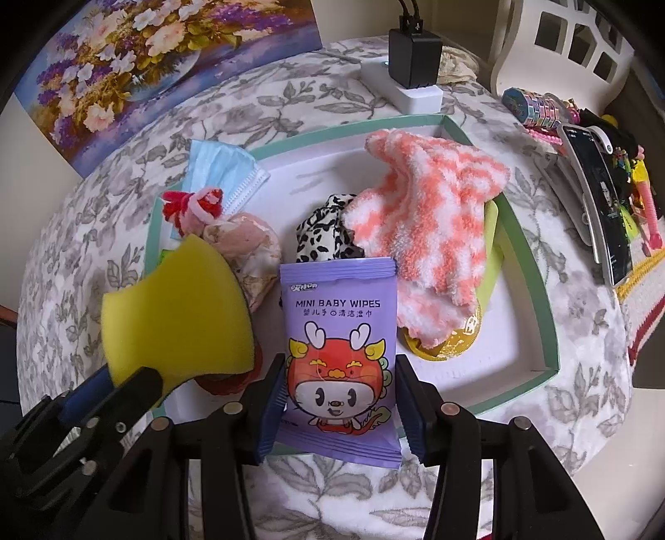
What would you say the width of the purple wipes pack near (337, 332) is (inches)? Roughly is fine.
My estimate is 2 in.
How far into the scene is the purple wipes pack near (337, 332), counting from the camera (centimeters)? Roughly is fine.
11 cm, roughly.
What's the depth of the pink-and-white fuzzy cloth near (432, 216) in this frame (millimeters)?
110 mm.
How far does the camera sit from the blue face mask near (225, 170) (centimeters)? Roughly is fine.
The blue face mask near (225, 170) sits about 17 cm away.
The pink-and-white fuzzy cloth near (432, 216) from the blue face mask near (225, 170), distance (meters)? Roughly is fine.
About 0.16 m.
